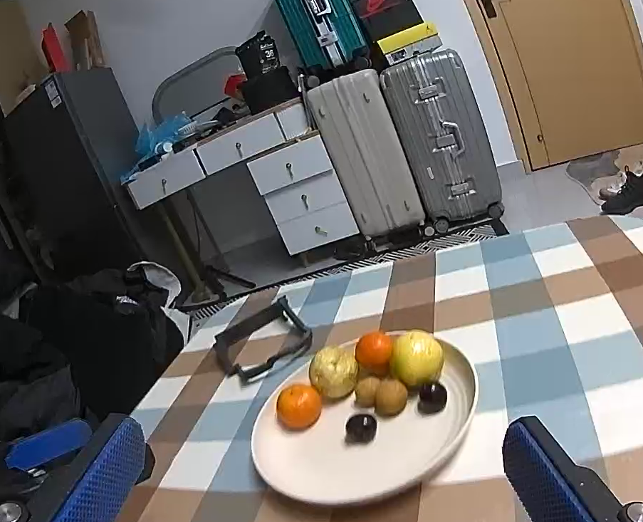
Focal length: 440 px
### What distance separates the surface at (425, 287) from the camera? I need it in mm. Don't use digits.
Five hundred forty-eight millimetres.

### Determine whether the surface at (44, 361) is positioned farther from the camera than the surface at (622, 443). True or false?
True.

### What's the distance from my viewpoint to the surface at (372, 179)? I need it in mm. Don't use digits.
One thousand eight hundred sixty-one millimetres.

